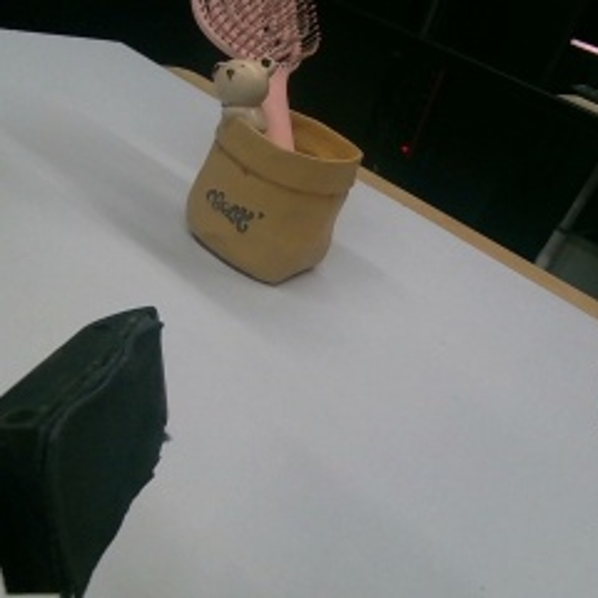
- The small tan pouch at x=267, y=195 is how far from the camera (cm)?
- The small tan pouch at x=267, y=195 lies at roughly 27.4 cm from the camera.
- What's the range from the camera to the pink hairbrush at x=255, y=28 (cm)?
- The camera sees the pink hairbrush at x=255, y=28 at a depth of 30.0 cm.
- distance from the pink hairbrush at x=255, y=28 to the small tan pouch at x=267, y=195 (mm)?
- The pink hairbrush at x=255, y=28 and the small tan pouch at x=267, y=195 are 102 mm apart.
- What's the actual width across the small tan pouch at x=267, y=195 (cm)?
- Edge to edge, the small tan pouch at x=267, y=195 spans 7.6 cm.
